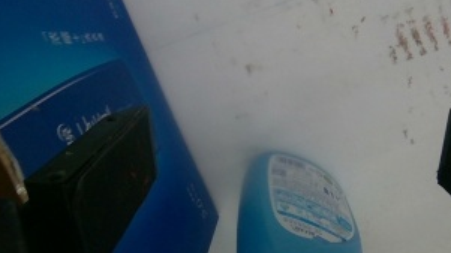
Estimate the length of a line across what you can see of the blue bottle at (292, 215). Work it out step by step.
Actual size ≈ 8.0 cm
Opposite edges: (240, 215), (351, 215)
Size in pixels = 351 − 240 = 111 px
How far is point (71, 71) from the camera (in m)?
0.164
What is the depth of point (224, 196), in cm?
29.7
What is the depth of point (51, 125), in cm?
13.9
